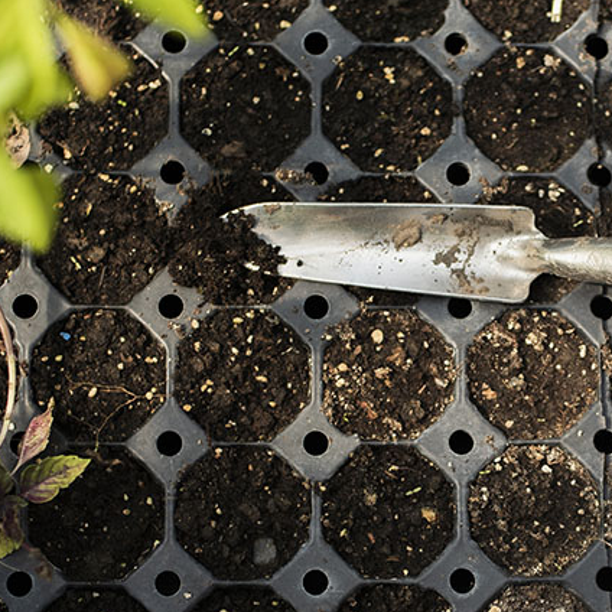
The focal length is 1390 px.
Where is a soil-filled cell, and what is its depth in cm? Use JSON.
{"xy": [98, 376], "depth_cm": 50.5}
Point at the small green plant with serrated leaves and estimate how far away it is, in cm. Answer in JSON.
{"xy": [0, 490], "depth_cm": 47.5}
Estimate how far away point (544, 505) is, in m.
0.508
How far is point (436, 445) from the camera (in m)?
0.507
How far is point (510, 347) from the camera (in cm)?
51.2
